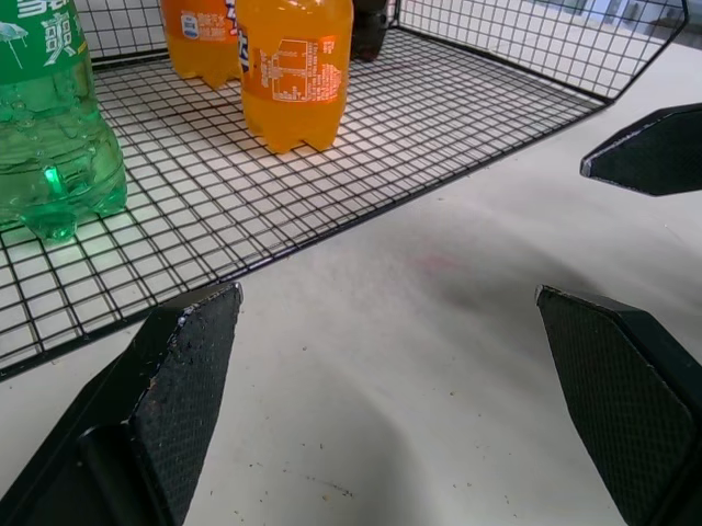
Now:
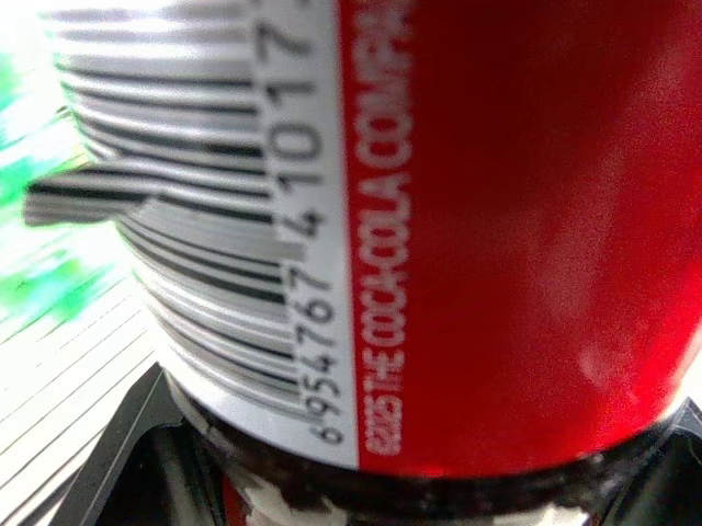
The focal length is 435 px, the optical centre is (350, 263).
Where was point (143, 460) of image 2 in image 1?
on the gripper
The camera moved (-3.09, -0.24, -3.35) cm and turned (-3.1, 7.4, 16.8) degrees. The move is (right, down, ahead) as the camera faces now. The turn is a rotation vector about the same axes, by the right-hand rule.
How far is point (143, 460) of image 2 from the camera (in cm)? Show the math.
Same point in image 1: it moves with the camera, so can't triangulate
Estimated depth ≈ 6.1 cm
